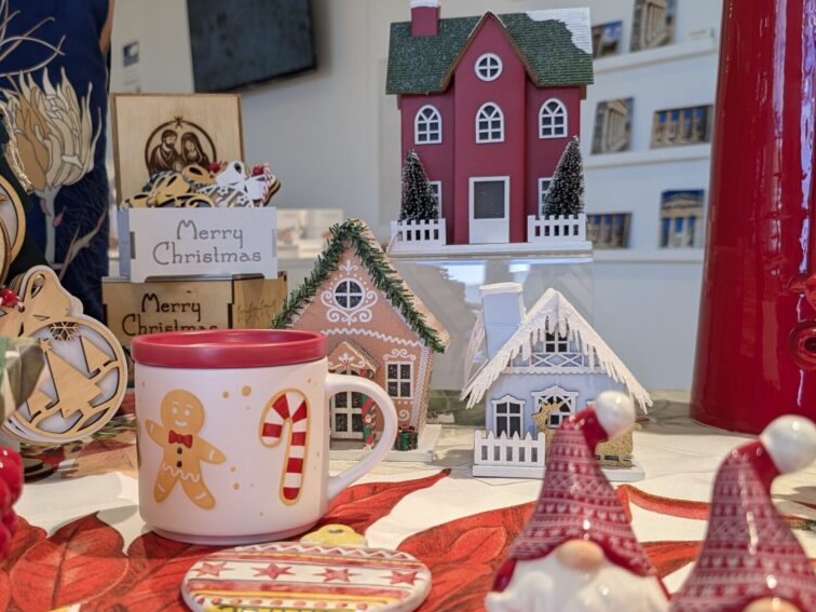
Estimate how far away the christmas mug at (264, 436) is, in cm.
46.3
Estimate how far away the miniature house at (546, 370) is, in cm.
57.9
